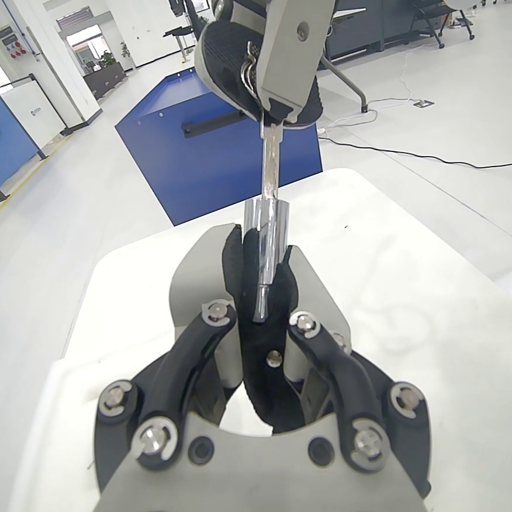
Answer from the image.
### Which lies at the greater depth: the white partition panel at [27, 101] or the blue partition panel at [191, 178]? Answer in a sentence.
The more distant is the white partition panel.

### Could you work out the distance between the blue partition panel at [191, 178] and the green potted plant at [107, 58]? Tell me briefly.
Close to 721.6 centimetres.

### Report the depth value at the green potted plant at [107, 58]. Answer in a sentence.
I'd estimate 572.8 centimetres.

